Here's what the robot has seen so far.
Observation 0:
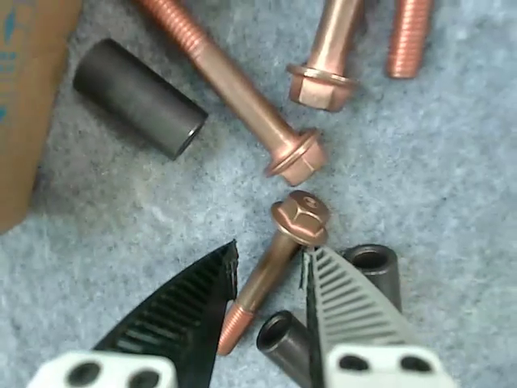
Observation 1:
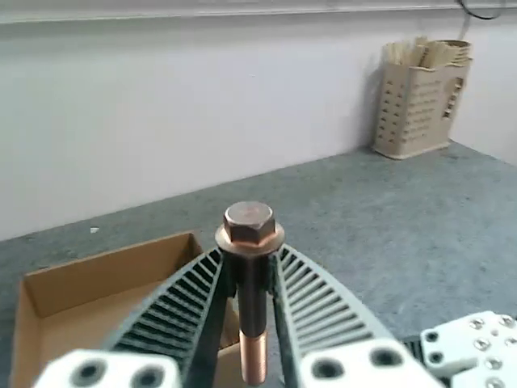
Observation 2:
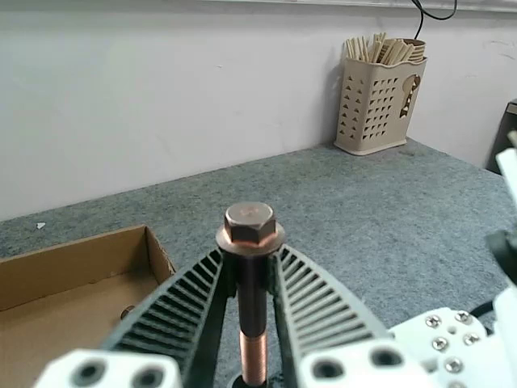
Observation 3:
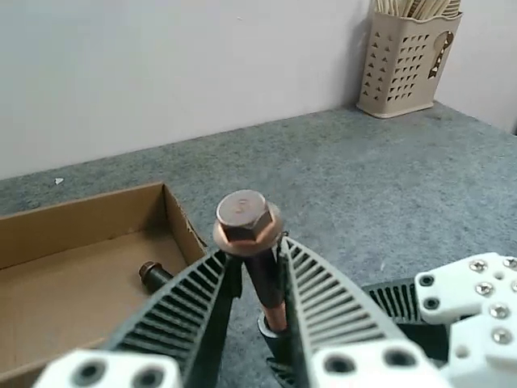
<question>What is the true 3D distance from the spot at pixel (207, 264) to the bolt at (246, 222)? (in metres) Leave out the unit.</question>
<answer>0.023</answer>
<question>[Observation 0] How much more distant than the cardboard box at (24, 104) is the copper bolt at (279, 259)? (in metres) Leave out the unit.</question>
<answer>0.026</answer>
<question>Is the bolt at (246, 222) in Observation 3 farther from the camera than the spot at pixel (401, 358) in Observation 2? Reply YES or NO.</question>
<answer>YES</answer>
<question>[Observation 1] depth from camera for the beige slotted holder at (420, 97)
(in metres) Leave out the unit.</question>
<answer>0.634</answer>
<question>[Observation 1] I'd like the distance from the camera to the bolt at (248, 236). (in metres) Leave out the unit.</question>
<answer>0.111</answer>
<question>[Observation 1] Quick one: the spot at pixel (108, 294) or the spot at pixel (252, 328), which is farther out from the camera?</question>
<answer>spot at pixel (108, 294)</answer>
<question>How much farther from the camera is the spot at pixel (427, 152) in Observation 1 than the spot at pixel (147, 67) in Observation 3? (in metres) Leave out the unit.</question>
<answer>0.256</answer>
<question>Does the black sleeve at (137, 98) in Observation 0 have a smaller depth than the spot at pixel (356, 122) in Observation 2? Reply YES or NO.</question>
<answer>YES</answer>
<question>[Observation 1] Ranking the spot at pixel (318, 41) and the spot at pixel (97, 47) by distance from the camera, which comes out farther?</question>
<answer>spot at pixel (318, 41)</answer>
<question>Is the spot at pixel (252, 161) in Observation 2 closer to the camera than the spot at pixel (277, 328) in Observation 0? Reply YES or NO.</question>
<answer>NO</answer>
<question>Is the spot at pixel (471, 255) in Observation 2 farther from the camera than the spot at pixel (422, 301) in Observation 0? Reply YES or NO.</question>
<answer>YES</answer>
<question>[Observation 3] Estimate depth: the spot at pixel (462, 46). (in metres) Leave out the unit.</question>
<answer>0.792</answer>
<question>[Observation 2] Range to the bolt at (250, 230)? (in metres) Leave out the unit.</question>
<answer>0.110</answer>
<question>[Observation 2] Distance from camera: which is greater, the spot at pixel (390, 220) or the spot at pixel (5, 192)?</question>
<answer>spot at pixel (390, 220)</answer>
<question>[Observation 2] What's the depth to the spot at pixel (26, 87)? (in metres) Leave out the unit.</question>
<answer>0.385</answer>
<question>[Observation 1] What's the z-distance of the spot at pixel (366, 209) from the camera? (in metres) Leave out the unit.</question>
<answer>0.515</answer>
